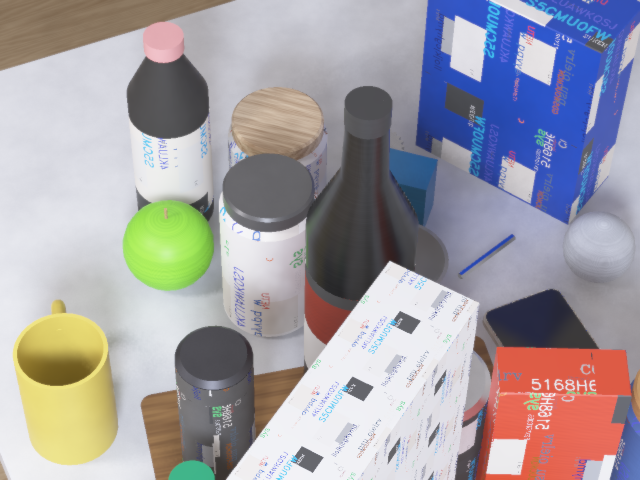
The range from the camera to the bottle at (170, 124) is 1.3 m.
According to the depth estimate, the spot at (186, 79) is 1.3 m from the camera.
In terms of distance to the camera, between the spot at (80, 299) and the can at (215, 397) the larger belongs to the spot at (80, 299).
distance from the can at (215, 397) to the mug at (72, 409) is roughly 0.1 m
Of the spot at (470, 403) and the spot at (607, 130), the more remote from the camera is the spot at (607, 130).
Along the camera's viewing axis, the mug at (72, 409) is 1.2 m out.
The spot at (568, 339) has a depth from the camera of 1.3 m.
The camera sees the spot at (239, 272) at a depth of 1.3 m.
